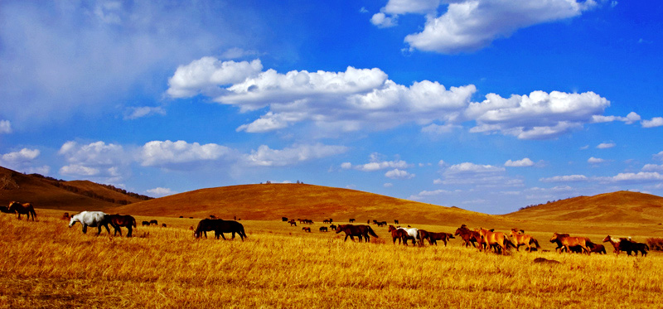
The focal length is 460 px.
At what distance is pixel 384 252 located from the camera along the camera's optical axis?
17688mm

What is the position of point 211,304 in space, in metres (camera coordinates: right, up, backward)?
(-2.24, -2.81, -8.56)

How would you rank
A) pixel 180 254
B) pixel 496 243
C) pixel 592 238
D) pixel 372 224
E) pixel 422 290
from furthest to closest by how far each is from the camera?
pixel 372 224, pixel 592 238, pixel 496 243, pixel 180 254, pixel 422 290

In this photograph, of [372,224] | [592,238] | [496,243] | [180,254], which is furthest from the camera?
[372,224]

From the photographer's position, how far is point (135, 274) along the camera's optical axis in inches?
433

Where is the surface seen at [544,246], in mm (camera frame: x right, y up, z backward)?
(17791, -7669, -38156)

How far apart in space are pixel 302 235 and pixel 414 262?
22020 millimetres

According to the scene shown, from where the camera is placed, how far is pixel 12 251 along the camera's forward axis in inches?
479

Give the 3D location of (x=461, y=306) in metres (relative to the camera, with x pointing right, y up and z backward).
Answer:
(2.61, -3.06, -9.20)

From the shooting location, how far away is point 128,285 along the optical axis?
984 cm

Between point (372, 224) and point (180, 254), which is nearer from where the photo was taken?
point (180, 254)

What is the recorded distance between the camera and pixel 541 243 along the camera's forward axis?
40.3 metres

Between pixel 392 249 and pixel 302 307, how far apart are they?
11199 millimetres

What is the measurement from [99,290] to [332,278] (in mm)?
5299

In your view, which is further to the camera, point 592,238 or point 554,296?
point 592,238

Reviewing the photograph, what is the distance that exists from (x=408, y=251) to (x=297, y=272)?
313 inches

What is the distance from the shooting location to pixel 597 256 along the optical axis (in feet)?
70.3

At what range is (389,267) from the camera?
13867 mm

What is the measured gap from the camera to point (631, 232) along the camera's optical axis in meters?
65.6

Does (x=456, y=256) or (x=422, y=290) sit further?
(x=456, y=256)

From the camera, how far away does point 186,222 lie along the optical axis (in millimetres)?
54312

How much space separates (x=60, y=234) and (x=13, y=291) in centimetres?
958

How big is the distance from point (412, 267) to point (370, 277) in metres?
2.63
